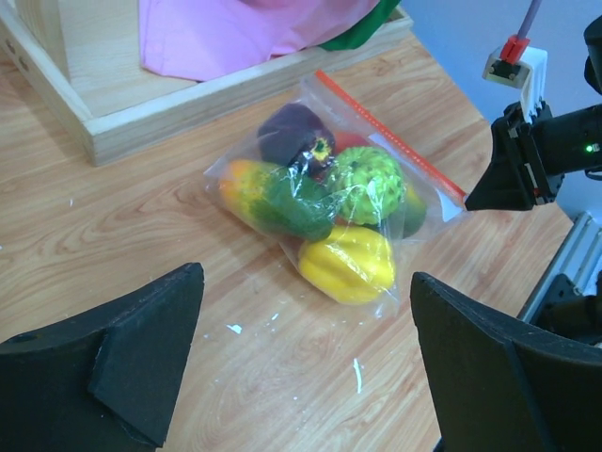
Q1. How far is the yellow pepper from the end of the gripper fingers? I need it in inches.
A1. I'd put it at 7.7 inches.

Q2. In gripper-forward terms, how far away is the fruit at (364, 176) from the tips? I need it in inches.
A2. Roughly 6.5 inches.

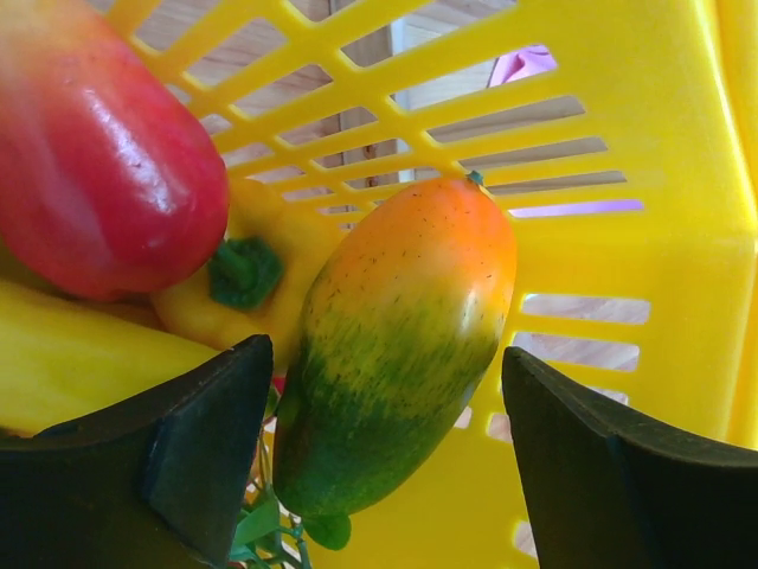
Q3. How far is the yellow pepper at (301, 237) from the end of the gripper fingers? I need it in inches.
A3. I'd put it at 2.0 inches.

